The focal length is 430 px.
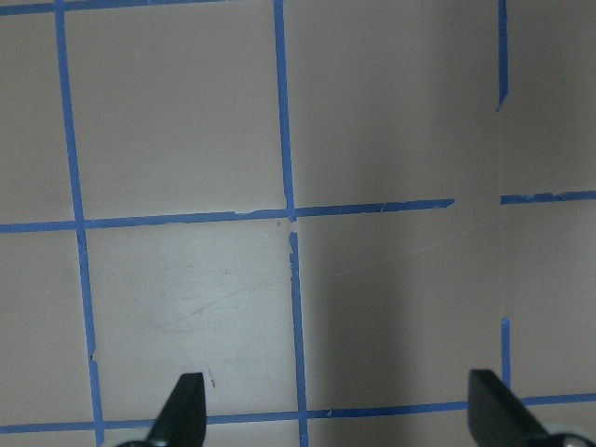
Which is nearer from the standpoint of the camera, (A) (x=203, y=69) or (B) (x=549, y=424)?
(A) (x=203, y=69)

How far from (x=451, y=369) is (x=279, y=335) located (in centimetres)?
20.4

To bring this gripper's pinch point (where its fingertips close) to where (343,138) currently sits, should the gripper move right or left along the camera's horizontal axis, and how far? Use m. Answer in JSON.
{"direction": "right", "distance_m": 0.034}

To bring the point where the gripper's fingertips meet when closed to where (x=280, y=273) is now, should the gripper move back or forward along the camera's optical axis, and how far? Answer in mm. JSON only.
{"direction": "forward", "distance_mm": 334}

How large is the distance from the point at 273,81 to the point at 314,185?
12.3 cm

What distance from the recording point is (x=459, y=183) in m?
0.485

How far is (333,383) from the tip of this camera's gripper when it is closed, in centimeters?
37.0

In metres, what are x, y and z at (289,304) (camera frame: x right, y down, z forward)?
(-0.015, 0.095, 0.497)

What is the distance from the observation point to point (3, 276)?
0.493m

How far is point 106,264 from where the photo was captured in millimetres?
493

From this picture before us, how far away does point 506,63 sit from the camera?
473mm

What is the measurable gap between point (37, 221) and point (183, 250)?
169 millimetres

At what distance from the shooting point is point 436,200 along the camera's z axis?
0.486 m

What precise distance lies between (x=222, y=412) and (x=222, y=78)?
1.261ft

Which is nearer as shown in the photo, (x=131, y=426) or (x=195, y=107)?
(x=195, y=107)

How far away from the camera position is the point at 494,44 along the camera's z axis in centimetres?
47.1

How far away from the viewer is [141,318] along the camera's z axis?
49.8 cm

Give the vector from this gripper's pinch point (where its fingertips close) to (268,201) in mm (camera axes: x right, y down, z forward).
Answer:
(-50, -82, 326)

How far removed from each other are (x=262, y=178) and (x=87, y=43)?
0.241 metres

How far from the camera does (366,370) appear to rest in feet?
1.655

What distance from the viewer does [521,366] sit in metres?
0.504

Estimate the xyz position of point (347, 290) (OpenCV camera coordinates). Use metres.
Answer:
(0.053, 0.078, 0.496)

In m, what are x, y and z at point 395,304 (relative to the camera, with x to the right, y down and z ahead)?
(0.108, 0.095, 0.497)

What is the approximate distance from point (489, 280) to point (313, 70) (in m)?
0.311
